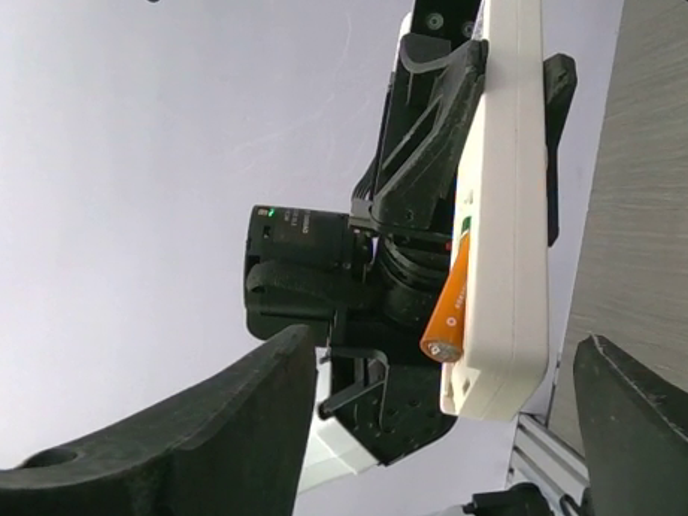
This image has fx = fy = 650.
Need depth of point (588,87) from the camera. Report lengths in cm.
approx. 77.9 cm

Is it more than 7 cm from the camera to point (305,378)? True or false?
true

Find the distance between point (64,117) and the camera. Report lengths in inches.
approx. 29.2 in

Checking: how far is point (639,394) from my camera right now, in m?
approx. 0.097 m

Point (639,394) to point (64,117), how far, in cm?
approx. 74.6 cm

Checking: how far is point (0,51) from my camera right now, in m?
approx. 0.733 m

